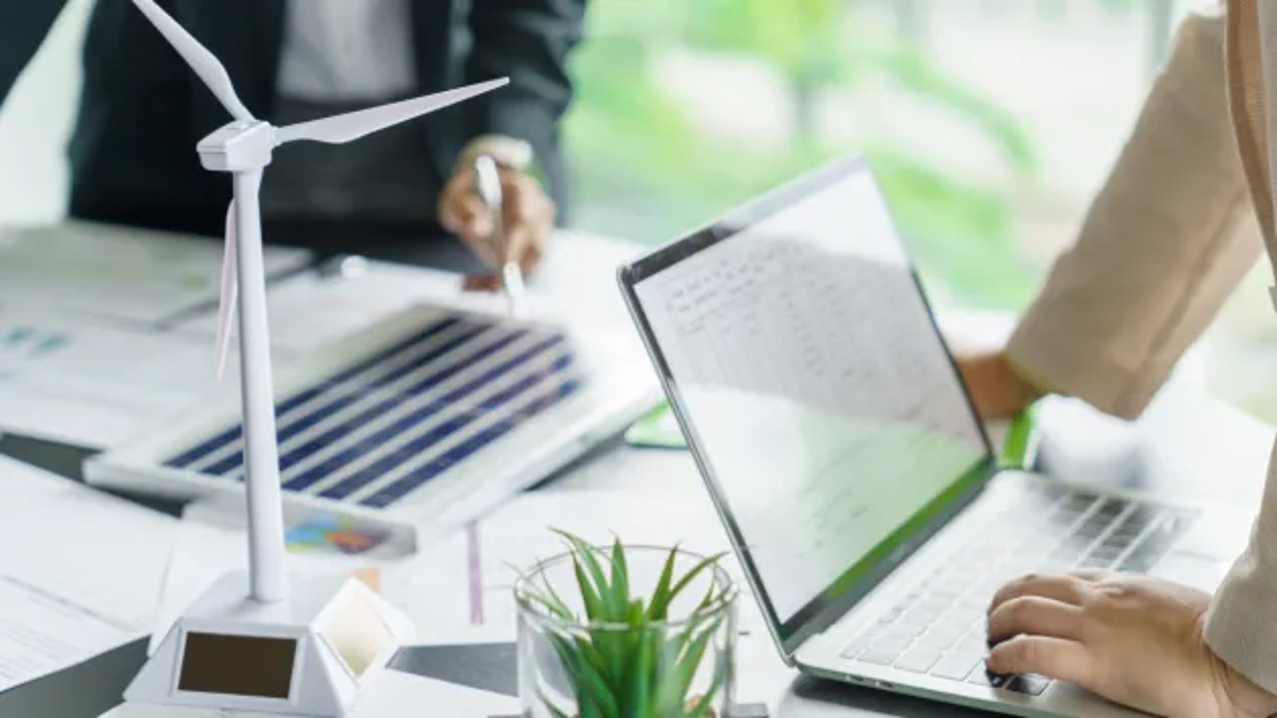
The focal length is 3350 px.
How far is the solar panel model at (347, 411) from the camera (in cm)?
177.9
